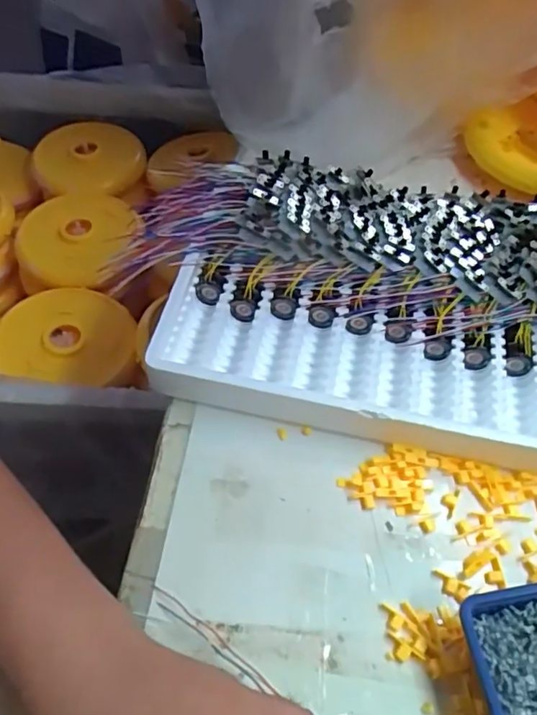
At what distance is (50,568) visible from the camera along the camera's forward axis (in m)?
0.30

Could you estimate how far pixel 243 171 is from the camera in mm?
550

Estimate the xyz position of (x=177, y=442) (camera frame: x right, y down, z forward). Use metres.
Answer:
(-0.069, 0.065, 0.431)

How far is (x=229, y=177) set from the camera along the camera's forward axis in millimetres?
543

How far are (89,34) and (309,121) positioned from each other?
2.170ft

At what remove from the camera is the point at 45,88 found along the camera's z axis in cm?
100.0

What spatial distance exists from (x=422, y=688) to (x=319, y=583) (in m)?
0.09

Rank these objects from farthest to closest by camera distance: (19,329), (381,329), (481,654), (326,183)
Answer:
(19,329)
(326,183)
(381,329)
(481,654)

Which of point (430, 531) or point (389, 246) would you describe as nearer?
point (430, 531)

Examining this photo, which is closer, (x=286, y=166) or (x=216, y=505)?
(x=216, y=505)

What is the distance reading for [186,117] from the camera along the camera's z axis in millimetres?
1005

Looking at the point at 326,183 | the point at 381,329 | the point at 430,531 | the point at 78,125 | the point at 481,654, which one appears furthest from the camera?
the point at 78,125

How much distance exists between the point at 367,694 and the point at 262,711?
115mm

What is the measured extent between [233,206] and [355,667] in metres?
0.38

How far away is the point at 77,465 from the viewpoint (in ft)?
2.30

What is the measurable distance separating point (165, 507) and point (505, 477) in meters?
0.25

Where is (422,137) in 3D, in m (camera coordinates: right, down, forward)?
(0.167, -0.239, 0.613)

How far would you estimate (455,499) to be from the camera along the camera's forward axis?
1.365ft

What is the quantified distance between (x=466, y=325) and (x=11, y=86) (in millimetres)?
953

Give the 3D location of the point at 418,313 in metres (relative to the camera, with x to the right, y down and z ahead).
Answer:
(0.126, -0.037, 0.475)

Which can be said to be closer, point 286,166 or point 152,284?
point 286,166

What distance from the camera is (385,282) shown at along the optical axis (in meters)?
0.49

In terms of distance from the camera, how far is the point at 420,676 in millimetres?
350
